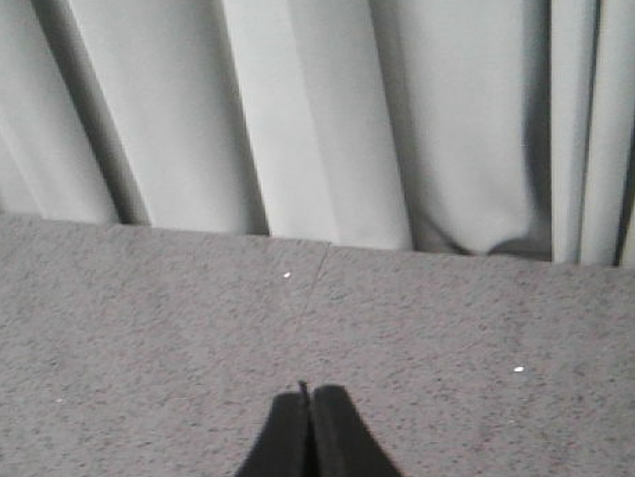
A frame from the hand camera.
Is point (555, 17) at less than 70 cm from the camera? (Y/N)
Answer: Y
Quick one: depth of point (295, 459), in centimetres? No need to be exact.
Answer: Close to 9 cm.
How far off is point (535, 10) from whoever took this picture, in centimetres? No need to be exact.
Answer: The camera is 47 cm from point (535, 10).
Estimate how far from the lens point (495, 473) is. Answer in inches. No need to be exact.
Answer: 16 in or so.
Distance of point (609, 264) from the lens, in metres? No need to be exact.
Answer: Somewhere near 0.55 m.
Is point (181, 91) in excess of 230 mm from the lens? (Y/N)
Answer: Y
